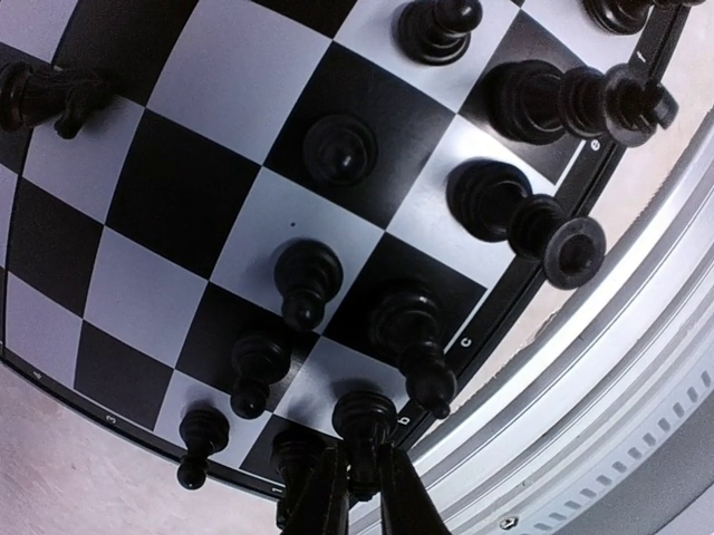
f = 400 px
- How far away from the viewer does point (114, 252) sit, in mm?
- About 88 mm.
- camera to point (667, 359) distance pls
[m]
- 0.13 m from the camera.
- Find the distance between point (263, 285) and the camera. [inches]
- 4 in, roughly.
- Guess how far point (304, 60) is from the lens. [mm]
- Maybe 75 mm.
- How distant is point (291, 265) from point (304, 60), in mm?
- About 45 mm, straight-line.
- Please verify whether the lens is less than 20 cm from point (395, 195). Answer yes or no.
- Yes.
